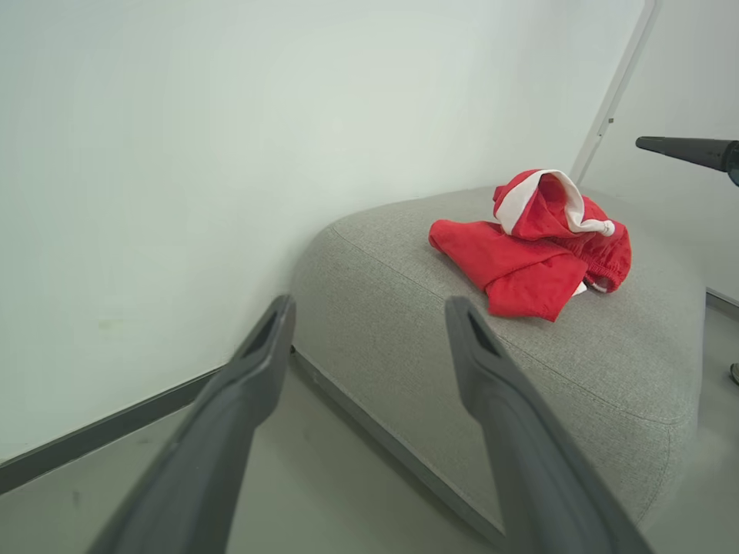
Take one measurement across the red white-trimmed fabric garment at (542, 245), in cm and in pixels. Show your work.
True size ≈ 17.7 cm
Edge pixels: (476, 284), (603, 211)
Size in the image = sqrt((603 - 476)^2 + (284 - 211)^2) = 146 px
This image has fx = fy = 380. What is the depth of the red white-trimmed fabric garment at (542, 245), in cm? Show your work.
Depth = focal length * true size / size in the image = 380 * 17.7 / 146 = 46.1 cm
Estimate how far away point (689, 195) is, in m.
1.354
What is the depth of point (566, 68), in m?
1.044
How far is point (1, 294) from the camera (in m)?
0.360
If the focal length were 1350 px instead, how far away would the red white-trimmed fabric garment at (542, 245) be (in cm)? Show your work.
Depth = focal length * true size / size in the image = 1350 * 17.7 / 146 = 163.7 cm
